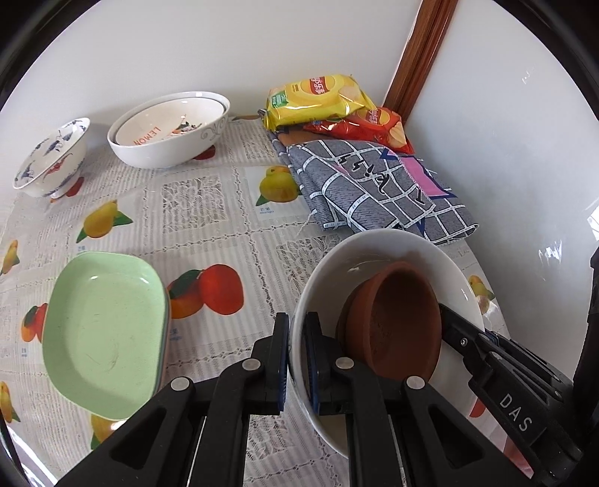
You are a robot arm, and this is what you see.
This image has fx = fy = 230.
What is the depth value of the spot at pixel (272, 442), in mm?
151 millimetres
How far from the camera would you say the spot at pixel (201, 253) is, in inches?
8.9 inches
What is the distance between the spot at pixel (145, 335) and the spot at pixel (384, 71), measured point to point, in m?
0.681 metres
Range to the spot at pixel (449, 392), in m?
0.102 metres
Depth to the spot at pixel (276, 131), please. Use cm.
35.2 centimetres
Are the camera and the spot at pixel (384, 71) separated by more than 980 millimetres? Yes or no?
no
